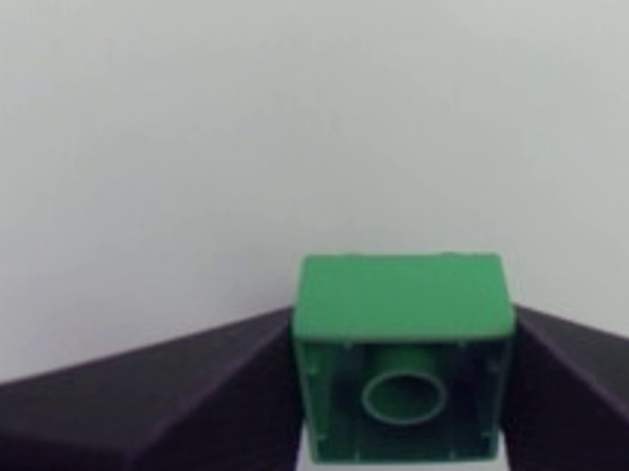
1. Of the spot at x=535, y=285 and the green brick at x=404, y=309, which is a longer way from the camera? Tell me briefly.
It would be the spot at x=535, y=285.
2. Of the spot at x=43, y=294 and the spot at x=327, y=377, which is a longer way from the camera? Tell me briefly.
It would be the spot at x=43, y=294.
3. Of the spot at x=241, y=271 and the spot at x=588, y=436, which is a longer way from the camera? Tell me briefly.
It would be the spot at x=241, y=271.
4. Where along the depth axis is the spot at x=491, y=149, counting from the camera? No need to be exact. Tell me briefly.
Around 13 centimetres.
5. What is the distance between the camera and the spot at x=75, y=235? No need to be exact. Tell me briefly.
Around 15 centimetres.
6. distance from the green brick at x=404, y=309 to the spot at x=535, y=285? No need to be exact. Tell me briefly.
About 6 centimetres, straight-line.
